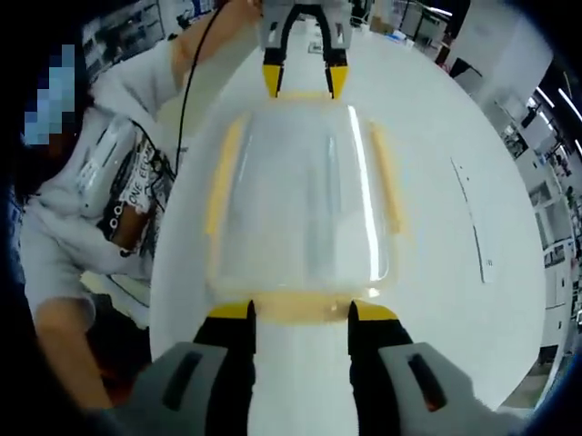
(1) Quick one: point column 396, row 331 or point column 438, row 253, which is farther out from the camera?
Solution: Point column 438, row 253.
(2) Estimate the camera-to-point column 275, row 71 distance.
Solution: I'd say 16.2 centimeters.
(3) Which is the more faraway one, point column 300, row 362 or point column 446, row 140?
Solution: point column 446, row 140
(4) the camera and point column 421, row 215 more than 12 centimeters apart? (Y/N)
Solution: Y
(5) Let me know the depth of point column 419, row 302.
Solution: It's about 22.2 centimeters away.
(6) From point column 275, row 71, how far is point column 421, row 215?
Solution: Straight line: 29.9 centimeters.
